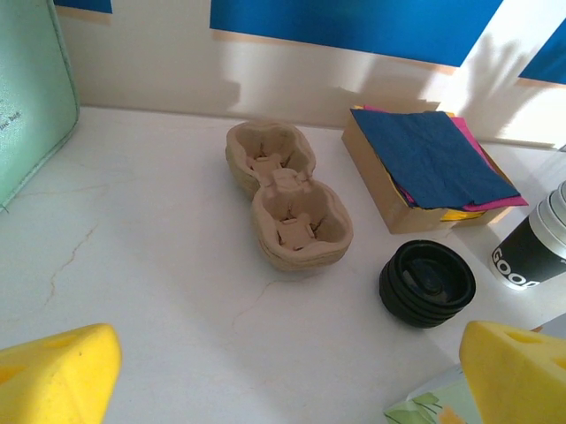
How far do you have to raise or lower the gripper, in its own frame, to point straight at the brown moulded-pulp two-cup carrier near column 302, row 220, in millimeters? Move the gripper 123 mm down.
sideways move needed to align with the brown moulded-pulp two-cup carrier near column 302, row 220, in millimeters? Maybe 19 mm to the right.
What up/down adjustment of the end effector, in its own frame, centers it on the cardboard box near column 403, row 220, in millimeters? Move 137 mm down.
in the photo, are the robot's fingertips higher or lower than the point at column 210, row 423 The robot's fingertips are higher in the photo.
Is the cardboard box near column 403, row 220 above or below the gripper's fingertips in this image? The cardboard box near column 403, row 220 appears above the gripper's fingertips in the image.
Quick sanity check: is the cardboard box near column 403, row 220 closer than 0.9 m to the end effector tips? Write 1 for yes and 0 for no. 1
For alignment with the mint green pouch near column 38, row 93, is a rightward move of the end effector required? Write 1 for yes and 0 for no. 0
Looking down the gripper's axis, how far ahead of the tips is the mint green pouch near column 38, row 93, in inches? That'd be 12.8 in.
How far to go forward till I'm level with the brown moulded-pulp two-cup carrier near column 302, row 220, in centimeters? Estimated 31.2 cm.
